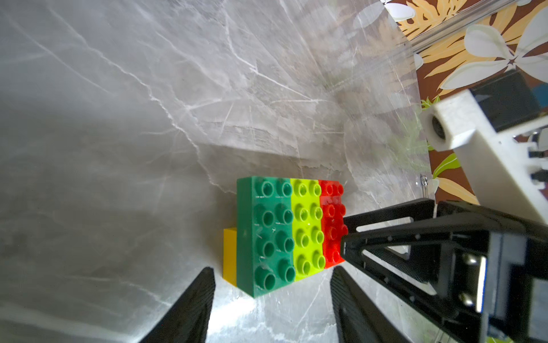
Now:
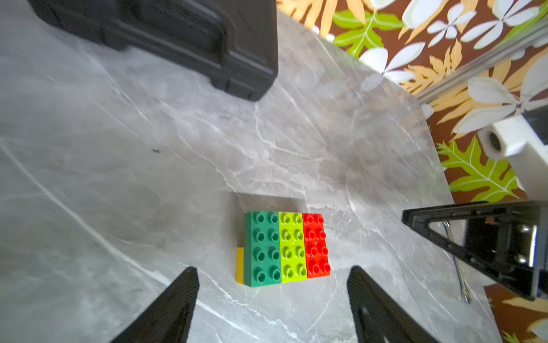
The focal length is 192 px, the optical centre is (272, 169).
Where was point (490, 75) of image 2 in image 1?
[490, 23]
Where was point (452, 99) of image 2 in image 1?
[445, 49]
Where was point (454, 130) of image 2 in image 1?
[440, 86]
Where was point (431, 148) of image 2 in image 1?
[418, 104]
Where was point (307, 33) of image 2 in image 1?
out of view
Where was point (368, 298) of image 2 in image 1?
on the gripper
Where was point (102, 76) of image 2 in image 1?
out of view
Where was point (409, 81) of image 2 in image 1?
[407, 21]
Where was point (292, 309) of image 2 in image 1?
[279, 305]
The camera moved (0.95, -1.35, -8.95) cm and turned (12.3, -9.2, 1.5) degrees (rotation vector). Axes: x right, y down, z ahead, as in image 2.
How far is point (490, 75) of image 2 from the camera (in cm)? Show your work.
Same point in image 1: (490, 23)
Lens distortion: small, but non-square pixels can throw off triangulation
Depth ≈ 58.4 cm
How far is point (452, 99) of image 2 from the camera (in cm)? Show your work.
Same point in image 1: (445, 49)
Lens distortion: small, but non-square pixels can throw off triangulation
Depth ≈ 65.8 cm
